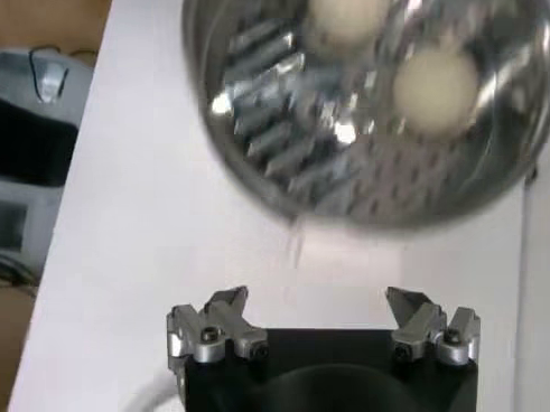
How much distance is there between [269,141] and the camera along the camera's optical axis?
0.329 metres

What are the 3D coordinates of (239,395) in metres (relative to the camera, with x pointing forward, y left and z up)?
(0.127, 0.012, -0.065)

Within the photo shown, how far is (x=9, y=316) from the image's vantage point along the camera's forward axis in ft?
3.613

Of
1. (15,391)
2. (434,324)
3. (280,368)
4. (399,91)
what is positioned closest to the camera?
(280,368)

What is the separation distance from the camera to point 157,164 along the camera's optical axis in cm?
46.6

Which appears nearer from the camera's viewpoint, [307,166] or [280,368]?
[280,368]

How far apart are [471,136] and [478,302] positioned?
0.250m

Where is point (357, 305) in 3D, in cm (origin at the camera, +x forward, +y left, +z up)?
(45.6, -10.5, -12.5)

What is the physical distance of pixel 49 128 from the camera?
0.928 meters

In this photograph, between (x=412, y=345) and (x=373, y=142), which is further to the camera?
(x=373, y=142)

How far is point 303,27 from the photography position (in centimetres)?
34.5

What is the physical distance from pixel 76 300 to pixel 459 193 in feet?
1.414

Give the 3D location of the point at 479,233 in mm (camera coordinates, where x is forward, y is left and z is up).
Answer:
(478, -279, -37)

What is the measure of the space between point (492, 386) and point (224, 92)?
1.585ft

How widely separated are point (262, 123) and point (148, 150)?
20.0 centimetres

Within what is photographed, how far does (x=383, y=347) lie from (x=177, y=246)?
34.2 cm

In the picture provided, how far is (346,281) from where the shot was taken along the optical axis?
0.459 metres

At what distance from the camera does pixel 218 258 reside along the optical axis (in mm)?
454

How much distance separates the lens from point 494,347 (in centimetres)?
45.8

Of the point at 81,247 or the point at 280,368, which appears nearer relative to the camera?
the point at 280,368

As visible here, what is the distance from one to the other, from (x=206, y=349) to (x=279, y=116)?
0.236 meters

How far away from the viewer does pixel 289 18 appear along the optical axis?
0.346 metres

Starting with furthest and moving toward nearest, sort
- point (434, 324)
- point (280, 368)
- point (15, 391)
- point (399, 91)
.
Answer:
point (15, 391) > point (399, 91) > point (434, 324) > point (280, 368)
